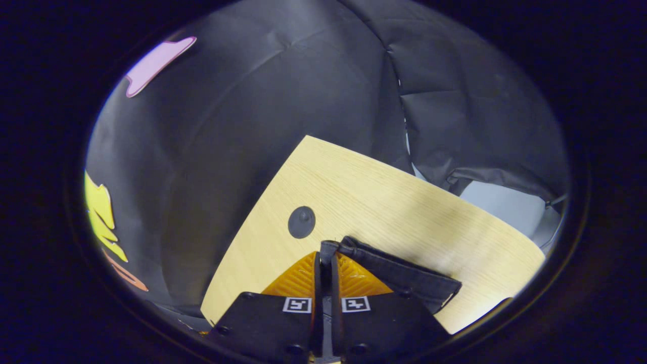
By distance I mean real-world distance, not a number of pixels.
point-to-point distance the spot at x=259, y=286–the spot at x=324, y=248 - 0.219 meters
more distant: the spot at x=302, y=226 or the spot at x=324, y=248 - the spot at x=302, y=226
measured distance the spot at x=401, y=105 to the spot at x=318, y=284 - 0.642 meters
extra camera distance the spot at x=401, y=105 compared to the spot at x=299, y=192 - 0.202 meters
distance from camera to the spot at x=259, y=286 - 0.232 meters
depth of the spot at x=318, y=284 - 0.085 meters
